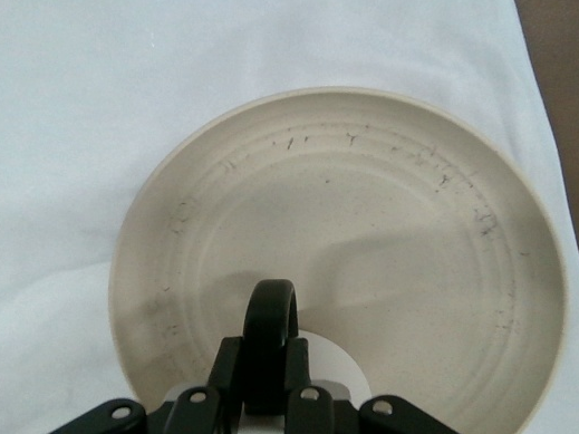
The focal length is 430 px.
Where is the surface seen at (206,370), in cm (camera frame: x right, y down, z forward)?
(-4.6, 8.6, 24.3)

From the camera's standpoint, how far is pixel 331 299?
0.234 meters

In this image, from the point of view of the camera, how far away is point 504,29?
0.206 meters

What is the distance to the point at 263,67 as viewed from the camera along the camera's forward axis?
21.6 cm

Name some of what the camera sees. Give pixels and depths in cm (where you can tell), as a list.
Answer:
- white mug (317,365)
- dark loop handle (267,326): 15.3 cm

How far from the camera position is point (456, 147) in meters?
0.210

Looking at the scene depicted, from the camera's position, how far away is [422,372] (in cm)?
23.8

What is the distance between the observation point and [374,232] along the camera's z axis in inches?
8.85

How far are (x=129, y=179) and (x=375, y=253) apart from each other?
5.42 inches

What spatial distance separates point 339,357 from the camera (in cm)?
21.1

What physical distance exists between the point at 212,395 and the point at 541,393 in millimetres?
179

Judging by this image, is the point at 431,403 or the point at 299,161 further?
the point at 431,403

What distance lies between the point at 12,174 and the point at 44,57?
67mm

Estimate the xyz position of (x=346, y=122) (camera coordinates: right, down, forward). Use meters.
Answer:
(0.028, -0.046, 0.210)

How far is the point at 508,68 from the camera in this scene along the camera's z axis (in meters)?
0.209

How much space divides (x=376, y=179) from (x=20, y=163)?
0.195 meters

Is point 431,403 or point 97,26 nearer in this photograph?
point 97,26

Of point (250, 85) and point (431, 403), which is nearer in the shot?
point (250, 85)
